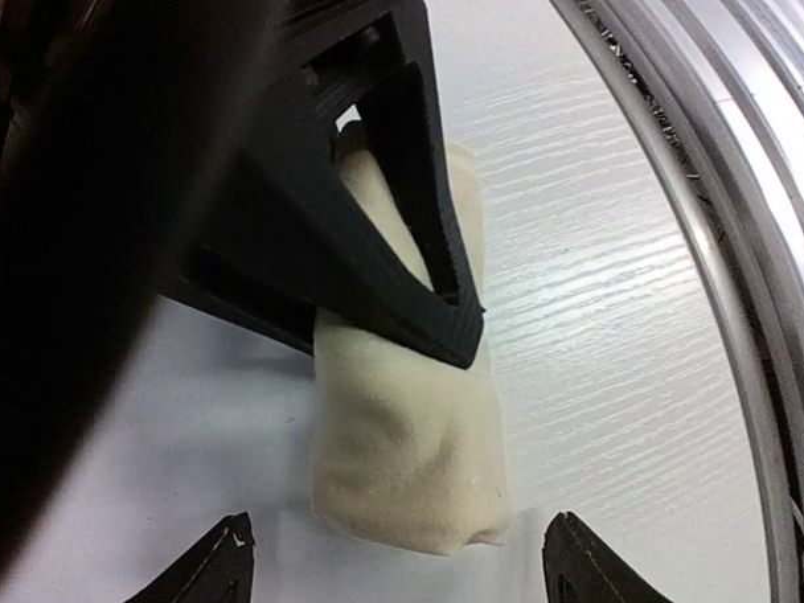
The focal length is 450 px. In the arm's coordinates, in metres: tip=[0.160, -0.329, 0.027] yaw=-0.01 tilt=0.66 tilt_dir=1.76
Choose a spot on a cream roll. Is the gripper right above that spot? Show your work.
Cream roll: pixel (403, 450)
Where the gripper would land: (397, 542)
Gap right in the image ~ 0.005 m
Gap up in the image ~ 0.024 m
Image right, in the arm's axes = (cos(yaw), sin(yaw)) = (cos(-0.01), sin(-0.01)) = (1.000, -0.010)
Image up, in the arm's axes = (-sin(yaw), cos(yaw)) = (0.010, 1.000)
Move = gap right * image right + gap up * image up = 0.005 * (1.000, -0.010) + 0.024 * (0.010, 1.000) = (0.005, 0.024) m
Target = tip + move = (0.160, -0.329) + (0.005, 0.024) = (0.165, -0.305) m
Distance to move = sqrt(0.005**2 + 0.024**2) = 0.025 m
Lined up (within 0.02 m)? 0.025 >= 0.02, so no
